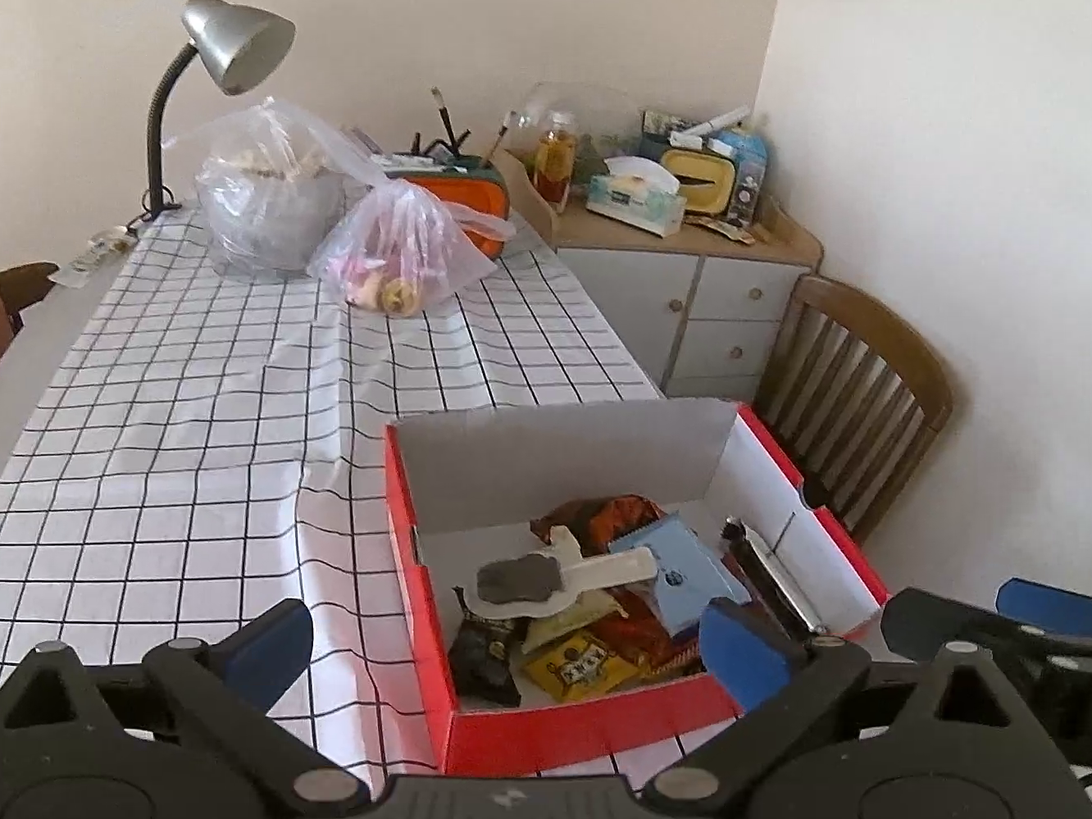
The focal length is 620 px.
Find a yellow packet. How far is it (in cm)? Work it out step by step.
Pixel: (593, 605)
Opposite edges: (526, 634), (616, 600)
Span in pixels = sqrt((616 - 526)**2 + (634 - 600)**2) = 96 px
Actual span ~ 6.0 cm
Depth = focal length * actual span / span in pixels = 620 * 6.0 / 96 = 38.8 cm
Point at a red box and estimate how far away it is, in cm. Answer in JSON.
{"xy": [702, 457], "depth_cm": 49.2}
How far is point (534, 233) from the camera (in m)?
0.961
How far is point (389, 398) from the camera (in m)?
0.591
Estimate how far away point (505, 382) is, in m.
0.636
